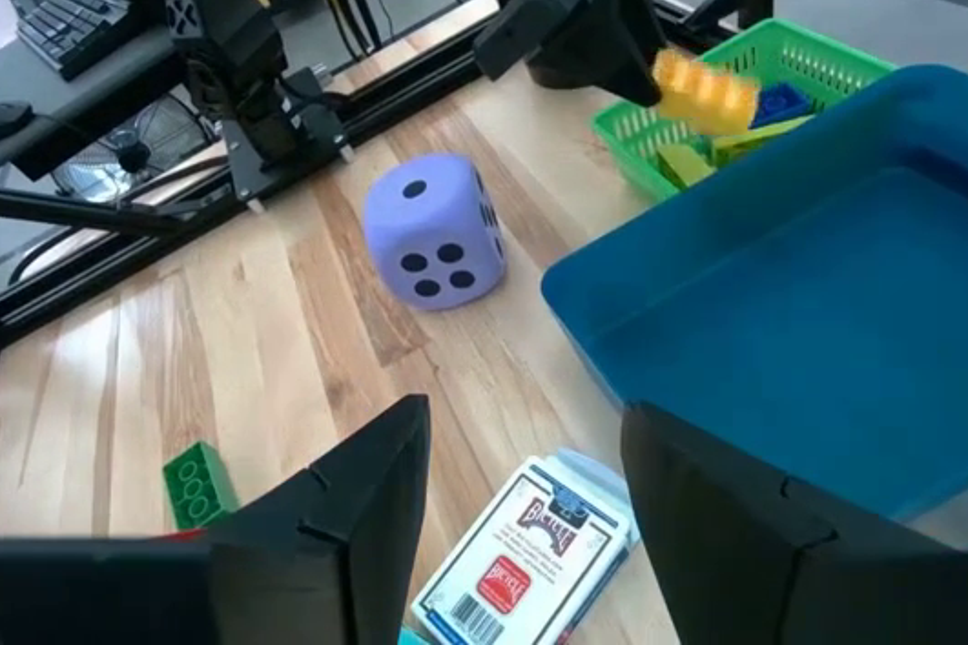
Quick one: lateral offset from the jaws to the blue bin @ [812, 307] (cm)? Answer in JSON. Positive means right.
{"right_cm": 18.2}
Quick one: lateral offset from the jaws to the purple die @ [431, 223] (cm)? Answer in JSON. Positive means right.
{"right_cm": -3.6}
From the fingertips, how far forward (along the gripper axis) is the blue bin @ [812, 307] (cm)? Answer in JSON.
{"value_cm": 21.8}
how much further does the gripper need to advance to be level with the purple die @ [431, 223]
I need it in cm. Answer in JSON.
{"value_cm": 27.1}
